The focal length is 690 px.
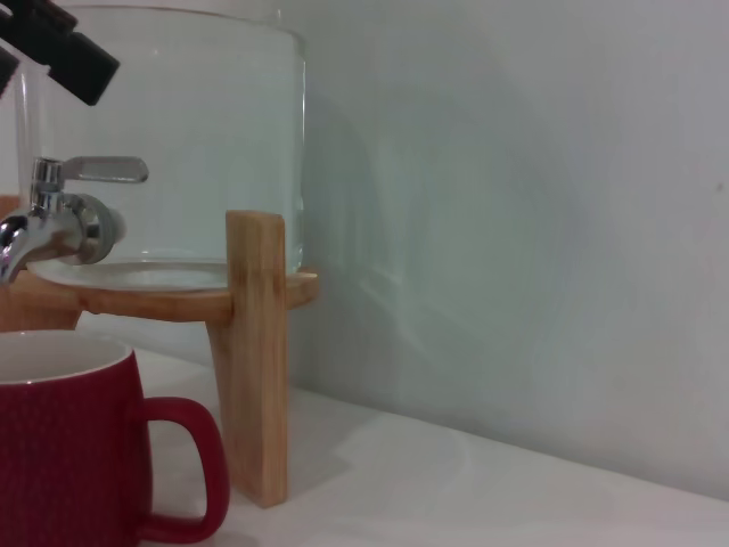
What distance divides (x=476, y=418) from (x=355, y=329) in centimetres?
10.7

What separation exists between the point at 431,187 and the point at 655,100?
0.462 feet

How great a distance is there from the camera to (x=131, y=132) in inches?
12.84

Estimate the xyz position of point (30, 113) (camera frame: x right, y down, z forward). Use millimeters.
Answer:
(-166, -80, 339)

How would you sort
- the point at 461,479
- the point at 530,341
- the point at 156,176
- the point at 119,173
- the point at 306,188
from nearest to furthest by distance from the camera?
1. the point at 119,173
2. the point at 156,176
3. the point at 461,479
4. the point at 530,341
5. the point at 306,188

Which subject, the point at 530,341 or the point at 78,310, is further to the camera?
the point at 530,341

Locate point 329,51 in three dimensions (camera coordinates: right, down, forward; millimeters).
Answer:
(-29, -153, 469)

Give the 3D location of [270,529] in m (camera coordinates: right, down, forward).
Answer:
(-0.048, 0.118, 0.325)

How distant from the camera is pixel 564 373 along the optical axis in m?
0.415

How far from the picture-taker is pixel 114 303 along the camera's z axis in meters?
0.339

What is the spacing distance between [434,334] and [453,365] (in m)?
0.024

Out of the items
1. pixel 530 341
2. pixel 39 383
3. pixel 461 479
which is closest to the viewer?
pixel 39 383

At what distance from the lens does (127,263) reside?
34.0cm

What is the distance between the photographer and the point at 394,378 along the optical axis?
19.10 inches

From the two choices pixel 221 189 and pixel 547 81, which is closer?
pixel 221 189

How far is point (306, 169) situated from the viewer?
1.628 ft

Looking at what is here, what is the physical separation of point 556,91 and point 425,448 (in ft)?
0.737

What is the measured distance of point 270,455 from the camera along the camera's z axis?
13.38 inches

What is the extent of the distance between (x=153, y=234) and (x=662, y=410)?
28.8cm

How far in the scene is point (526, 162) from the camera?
0.406m

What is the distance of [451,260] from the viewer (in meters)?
0.445

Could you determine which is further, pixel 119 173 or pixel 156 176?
pixel 156 176

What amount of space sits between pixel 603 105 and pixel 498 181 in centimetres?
7.3
